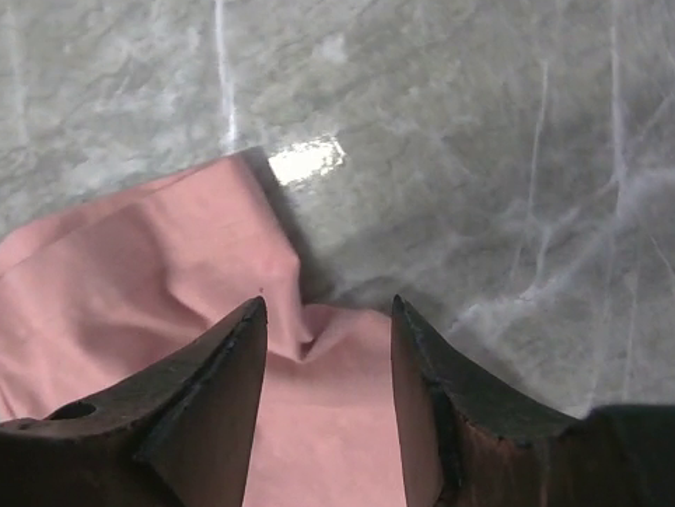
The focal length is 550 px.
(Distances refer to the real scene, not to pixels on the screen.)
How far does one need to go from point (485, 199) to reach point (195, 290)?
0.10 m

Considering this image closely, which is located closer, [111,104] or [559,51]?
[559,51]

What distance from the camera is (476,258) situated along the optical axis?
170 millimetres

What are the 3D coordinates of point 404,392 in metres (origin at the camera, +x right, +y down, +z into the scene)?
(0.013, 0.028, 0.112)

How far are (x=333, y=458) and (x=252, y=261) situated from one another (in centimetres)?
7.8

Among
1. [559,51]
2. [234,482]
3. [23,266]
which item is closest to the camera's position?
[234,482]

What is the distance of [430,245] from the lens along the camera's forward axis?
0.17 metres

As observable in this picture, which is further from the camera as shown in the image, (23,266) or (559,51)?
(23,266)

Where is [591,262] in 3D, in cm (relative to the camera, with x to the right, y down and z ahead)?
(7.6, 0.3, 16.3)

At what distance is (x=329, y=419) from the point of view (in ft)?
0.64

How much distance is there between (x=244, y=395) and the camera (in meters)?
0.12

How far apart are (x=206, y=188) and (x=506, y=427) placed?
0.446 ft

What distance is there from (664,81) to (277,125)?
0.364 feet

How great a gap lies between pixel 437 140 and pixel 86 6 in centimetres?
12.0

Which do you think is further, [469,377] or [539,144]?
[539,144]

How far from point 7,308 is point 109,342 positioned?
0.197 ft

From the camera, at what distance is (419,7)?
0.508ft

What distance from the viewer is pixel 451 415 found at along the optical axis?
0.244 feet

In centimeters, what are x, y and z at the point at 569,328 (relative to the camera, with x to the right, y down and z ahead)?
(7.2, 2.3, 17.0)

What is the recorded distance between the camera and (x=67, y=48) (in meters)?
0.18

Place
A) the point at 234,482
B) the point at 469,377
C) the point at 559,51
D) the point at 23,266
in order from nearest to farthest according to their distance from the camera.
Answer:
the point at 469,377, the point at 234,482, the point at 559,51, the point at 23,266

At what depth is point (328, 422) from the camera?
0.20m

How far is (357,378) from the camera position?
18.8 cm
